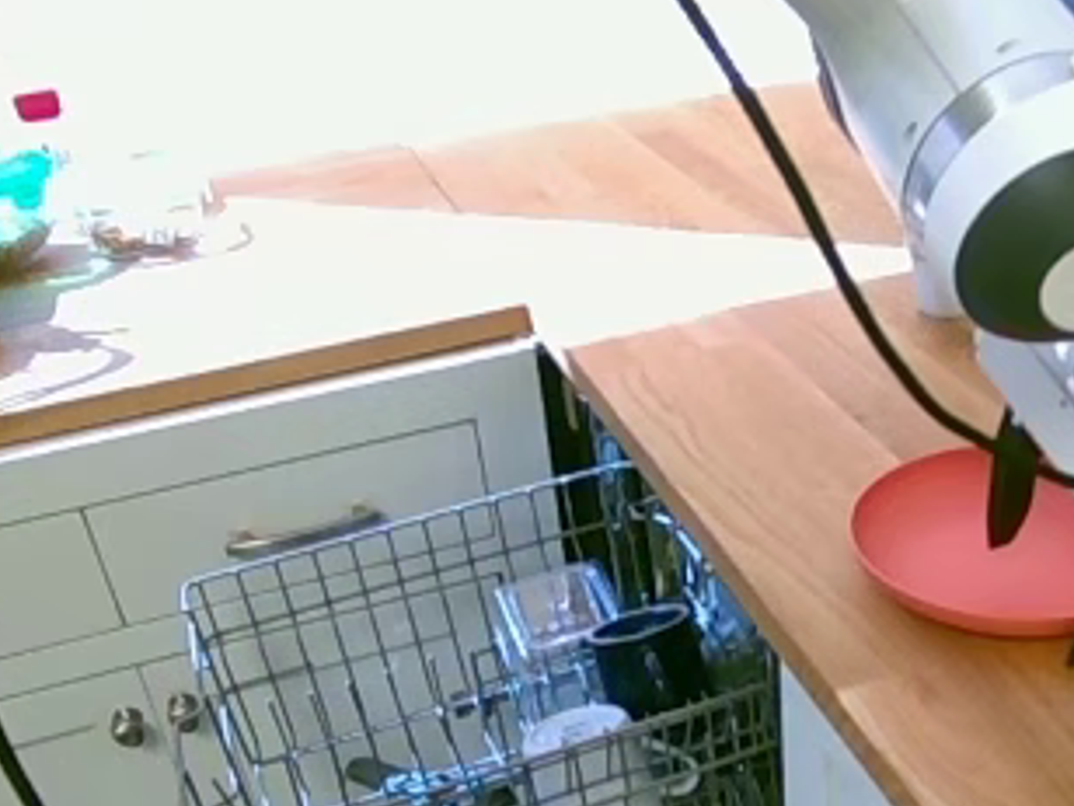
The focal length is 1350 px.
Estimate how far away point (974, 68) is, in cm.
48.1
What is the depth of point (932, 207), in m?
0.48
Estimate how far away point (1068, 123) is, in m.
0.45
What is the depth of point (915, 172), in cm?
49.3
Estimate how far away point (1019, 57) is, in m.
0.47
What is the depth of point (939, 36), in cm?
49.6
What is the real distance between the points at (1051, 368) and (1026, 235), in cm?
19.8
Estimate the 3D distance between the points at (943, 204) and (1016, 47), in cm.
6.2
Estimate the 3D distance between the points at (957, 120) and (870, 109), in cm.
5.6
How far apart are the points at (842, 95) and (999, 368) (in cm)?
19.7
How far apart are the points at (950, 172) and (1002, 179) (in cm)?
2.5
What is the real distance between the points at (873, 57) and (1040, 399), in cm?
20.6
